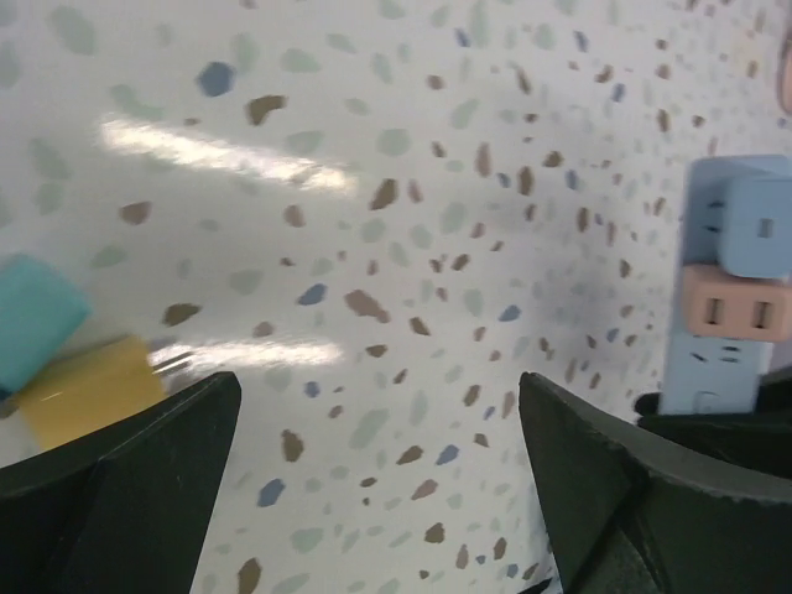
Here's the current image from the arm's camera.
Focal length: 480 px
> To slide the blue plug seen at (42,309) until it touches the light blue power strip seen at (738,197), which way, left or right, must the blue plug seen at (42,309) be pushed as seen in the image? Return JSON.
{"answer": "right"}
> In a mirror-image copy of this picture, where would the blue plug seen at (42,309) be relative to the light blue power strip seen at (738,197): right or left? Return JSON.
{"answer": "right"}
